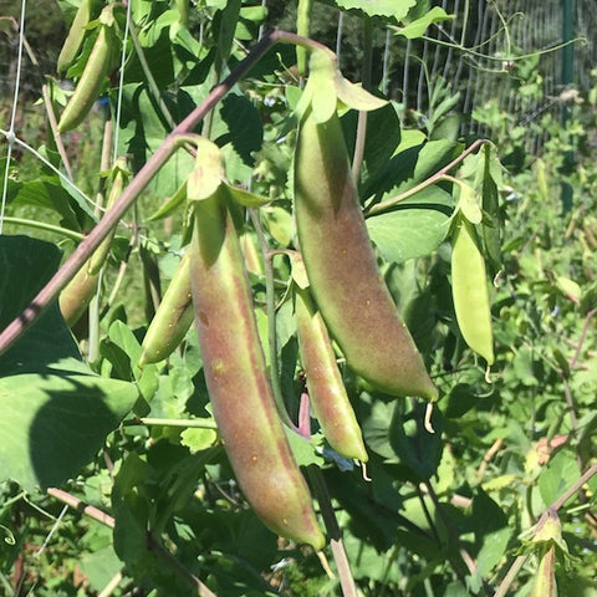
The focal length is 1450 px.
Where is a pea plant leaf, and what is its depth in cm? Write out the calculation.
Pixel: (412, 226)
Endpoints: (378, 249), (450, 200)
Size in the image = √((450 − 378)² + (249 − 200)²) = 87 px
Actual size ≈ 2.5 cm
Depth = focal length × actual size ÷ size in the image = 1450 × 2.5 ÷ 87 = 41.7 cm
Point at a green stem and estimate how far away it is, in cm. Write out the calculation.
Pixel: (271, 319)
Endpoints: (254, 209), (291, 428)
Size in the image = √((291 − 254)² + (428 − 209)²) = 222 px
Actual size ≈ 5.4 cm
Depth = focal length × actual size ÷ size in the image = 1450 × 5.4 ÷ 222 = 35.3 cm
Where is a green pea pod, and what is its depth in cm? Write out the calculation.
Pixel: (243, 378)
Endpoints: (198, 202), (285, 535)
Size in the image = √((285 − 198)² + (535 − 202)²) = 344 px
Actual size ≈ 7.1 cm
Depth = focal length × actual size ÷ size in the image = 1450 × 7.1 ÷ 344 = 29.9 cm
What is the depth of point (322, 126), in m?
0.302
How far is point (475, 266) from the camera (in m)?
0.353
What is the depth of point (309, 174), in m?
0.303
